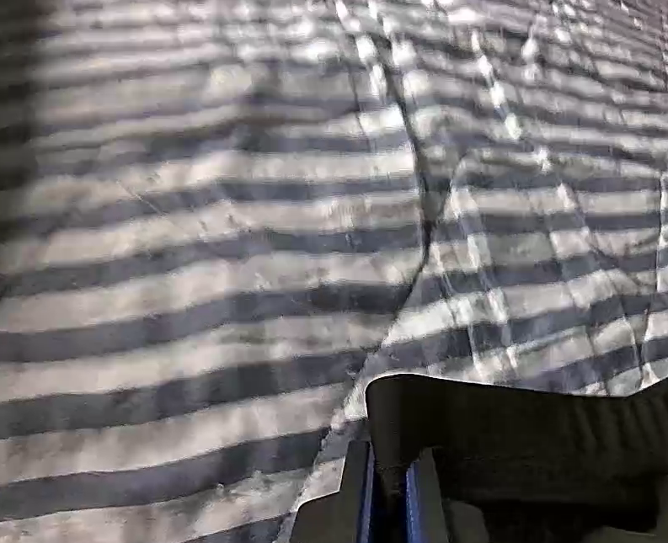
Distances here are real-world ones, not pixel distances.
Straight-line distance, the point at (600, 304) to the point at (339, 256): 4.5in.
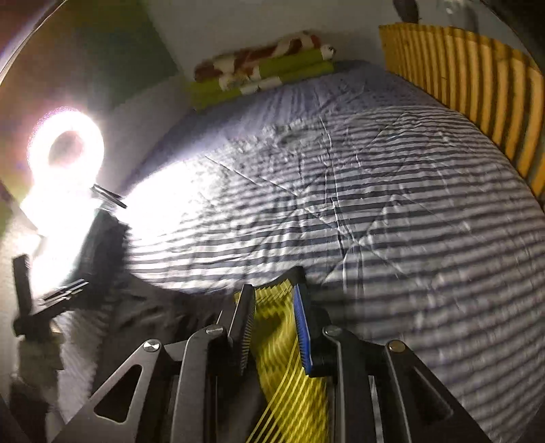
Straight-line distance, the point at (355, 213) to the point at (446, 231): 4.7in.
